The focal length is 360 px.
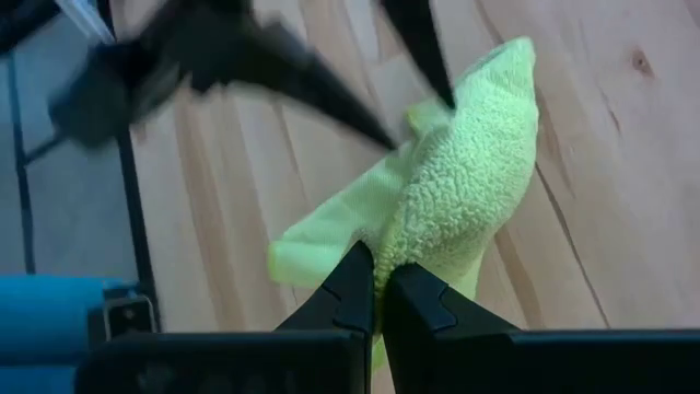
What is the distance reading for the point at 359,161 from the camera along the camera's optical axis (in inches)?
11.58

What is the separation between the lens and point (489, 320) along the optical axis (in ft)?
0.205

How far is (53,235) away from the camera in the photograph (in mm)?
1671

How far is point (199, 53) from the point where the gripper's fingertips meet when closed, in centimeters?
8.5

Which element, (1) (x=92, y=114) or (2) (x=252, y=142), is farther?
(2) (x=252, y=142)

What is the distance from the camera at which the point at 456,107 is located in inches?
5.32

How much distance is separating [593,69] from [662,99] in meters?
0.044

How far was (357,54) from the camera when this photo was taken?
307 millimetres

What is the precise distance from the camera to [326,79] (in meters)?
0.126

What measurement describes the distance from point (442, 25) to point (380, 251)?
0.252 meters

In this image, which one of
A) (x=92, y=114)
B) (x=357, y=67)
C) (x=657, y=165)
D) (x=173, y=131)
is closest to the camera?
(x=92, y=114)

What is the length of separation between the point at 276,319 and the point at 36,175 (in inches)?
83.59

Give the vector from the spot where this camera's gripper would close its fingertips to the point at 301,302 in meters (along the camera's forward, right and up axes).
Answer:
(0.189, -0.050, -0.071)

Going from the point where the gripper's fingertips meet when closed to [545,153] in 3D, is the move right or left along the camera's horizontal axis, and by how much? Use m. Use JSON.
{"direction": "right", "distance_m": 0.127}

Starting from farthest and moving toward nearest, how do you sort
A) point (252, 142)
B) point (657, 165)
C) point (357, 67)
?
point (252, 142), point (357, 67), point (657, 165)

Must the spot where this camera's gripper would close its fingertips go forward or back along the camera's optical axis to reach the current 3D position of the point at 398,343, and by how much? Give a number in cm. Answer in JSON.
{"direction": "back", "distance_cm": 2.9}

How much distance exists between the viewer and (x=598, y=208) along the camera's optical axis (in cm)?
23.1

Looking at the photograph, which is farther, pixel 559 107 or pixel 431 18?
pixel 559 107

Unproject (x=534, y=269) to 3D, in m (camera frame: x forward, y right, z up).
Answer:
(0.240, 0.127, -0.050)

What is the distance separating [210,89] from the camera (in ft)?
0.375

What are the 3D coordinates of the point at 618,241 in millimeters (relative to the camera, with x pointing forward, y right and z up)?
(225, 174, -29)

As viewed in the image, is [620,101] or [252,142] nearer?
[620,101]

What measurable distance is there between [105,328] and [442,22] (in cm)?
38.1

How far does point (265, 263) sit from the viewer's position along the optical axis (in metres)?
0.314

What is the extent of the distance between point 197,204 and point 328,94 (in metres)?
0.266

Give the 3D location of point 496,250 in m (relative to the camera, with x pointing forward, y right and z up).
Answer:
(0.250, 0.105, -0.038)

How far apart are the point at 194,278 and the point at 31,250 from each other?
1.970 m
